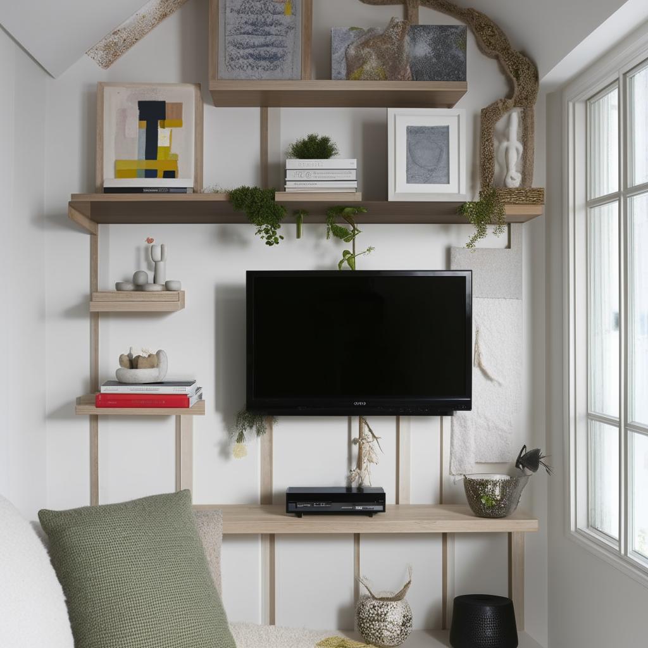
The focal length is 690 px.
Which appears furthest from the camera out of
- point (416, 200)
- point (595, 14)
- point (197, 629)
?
point (416, 200)

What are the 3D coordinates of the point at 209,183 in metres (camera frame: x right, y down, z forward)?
(-0.50, -0.61, 3.00)

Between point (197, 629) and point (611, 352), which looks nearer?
point (197, 629)

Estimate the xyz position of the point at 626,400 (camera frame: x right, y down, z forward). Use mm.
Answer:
(1052, 267, 2398)

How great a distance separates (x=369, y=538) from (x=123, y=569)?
5.16 ft

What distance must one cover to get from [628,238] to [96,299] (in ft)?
6.66

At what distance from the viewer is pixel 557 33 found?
2.66 meters

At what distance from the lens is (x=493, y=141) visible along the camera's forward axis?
3008 mm

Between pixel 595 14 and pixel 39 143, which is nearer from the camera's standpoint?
pixel 595 14

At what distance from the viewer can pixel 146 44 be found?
3.00 metres

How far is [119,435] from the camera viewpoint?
2.99 meters

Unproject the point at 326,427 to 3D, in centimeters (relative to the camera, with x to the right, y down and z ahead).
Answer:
(1, 45, 303)

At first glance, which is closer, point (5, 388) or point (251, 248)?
point (5, 388)

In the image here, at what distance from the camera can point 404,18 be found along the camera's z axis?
302 centimetres

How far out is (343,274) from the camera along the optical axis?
2.87m

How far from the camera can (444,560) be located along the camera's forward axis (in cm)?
302

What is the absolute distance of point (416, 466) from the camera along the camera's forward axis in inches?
120

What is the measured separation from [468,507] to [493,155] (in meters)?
1.52

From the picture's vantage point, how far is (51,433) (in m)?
2.97

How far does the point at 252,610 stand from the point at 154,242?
64.9 inches

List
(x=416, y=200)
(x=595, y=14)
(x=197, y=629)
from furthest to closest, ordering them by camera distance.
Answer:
(x=416, y=200), (x=595, y=14), (x=197, y=629)

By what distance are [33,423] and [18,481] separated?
258 mm

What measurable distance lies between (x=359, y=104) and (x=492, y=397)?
1.40 meters
